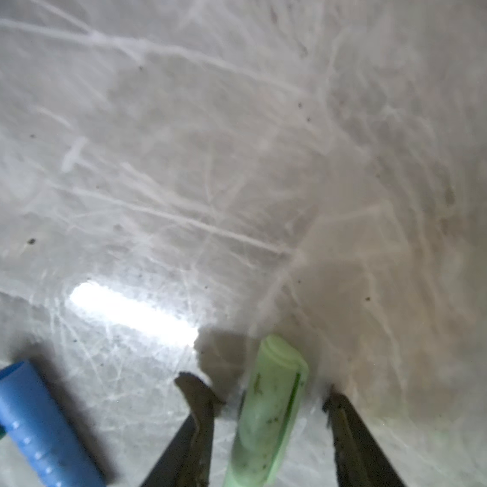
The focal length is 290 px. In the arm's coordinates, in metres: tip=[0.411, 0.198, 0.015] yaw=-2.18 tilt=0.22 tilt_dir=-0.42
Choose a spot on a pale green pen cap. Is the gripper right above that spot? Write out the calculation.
Pale green pen cap: pixel (277, 381)
Spot straight below the gripper: (266, 412)
Error right in the picture: about 0.004 m
Error up in the picture: about 0.017 m
Picture right, in the arm's axes = (cos(yaw), sin(yaw)) = (cos(-2.18), sin(-2.18)) = (-0.572, -0.820)
Picture up, in the arm's axes = (-sin(yaw), cos(yaw)) = (0.820, -0.572)
Move = error right * picture right + error up * picture up = 0.004 * (-0.572, -0.820) + 0.017 * (0.820, -0.572) = (0.012, -0.013) m
Goal = tip + move = (0.411, 0.198) + (0.012, -0.013) = (0.423, 0.185) m
Length of the move = sqrt(0.012^2 + (-0.013)^2) = 0.018 m
Lined up (within 0.02 m)? 0.018 < 0.02, so yes
